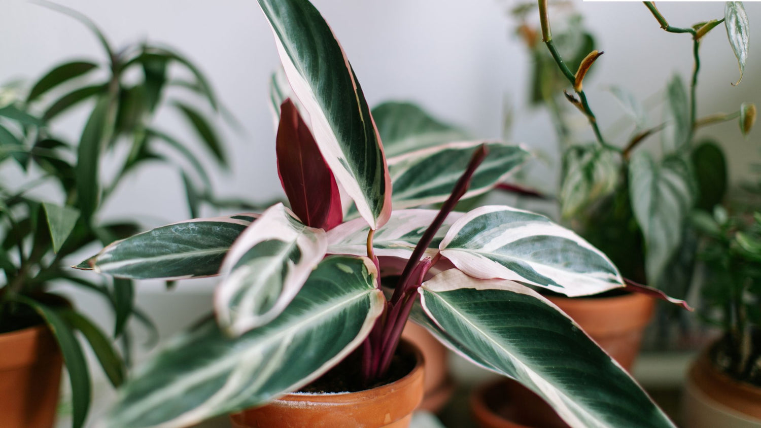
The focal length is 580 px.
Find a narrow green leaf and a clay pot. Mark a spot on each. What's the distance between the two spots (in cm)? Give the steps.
Narrow green leaf: pixel (98, 346), depth ≈ 52.3 cm
Clay pot: pixel (612, 321), depth ≈ 58.8 cm
Offset across the image ≈ 48.9 cm
Depth offset = 58.8 - 52.3 = 6.5 cm
Straight-line distance = √(offset across the image² + depth offset²) = √(48.9² + 6.5²) = 49.3 cm
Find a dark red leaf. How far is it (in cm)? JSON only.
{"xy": [306, 173], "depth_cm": 41.5}
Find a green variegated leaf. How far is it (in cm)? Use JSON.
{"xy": [527, 251], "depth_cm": 41.6}
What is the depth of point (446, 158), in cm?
51.3
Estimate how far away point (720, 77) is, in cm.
76.6
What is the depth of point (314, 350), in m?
0.329
